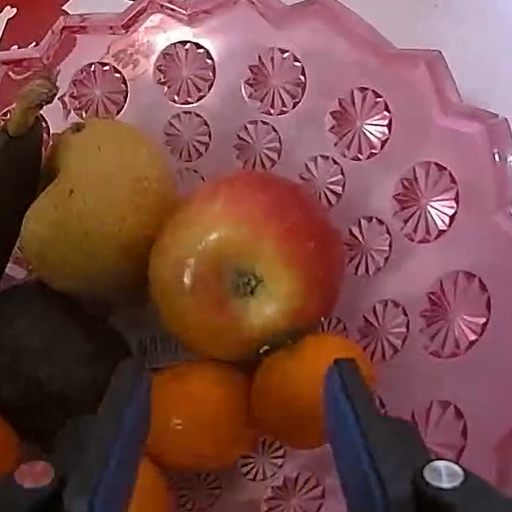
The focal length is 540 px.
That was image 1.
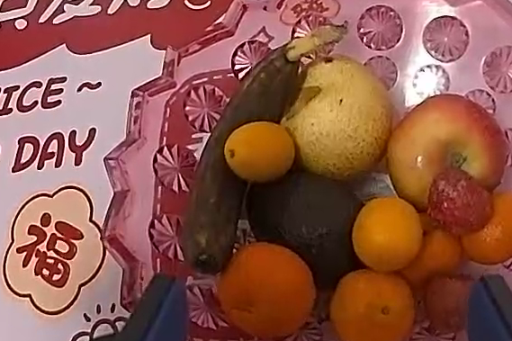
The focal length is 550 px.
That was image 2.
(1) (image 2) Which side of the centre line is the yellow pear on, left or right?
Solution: Right
